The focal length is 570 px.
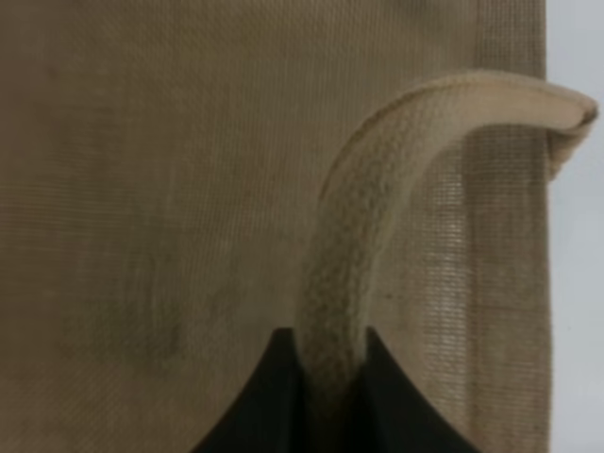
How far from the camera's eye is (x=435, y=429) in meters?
0.08

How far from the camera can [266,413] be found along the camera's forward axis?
0.09 metres

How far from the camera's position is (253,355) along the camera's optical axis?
21.6 cm

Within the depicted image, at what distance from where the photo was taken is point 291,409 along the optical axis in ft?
0.29

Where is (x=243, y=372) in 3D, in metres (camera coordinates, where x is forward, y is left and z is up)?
(0.216, 0.024, -0.053)

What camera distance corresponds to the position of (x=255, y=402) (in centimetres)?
9.1

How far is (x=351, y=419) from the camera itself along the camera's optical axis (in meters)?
0.10

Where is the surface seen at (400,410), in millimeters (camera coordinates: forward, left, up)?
(88, -14, -28)

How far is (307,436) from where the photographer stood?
104 mm

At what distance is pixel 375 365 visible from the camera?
102mm

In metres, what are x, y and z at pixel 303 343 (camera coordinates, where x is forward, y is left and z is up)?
(0.100, 0.001, -0.020)

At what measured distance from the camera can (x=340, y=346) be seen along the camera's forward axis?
0.324 ft
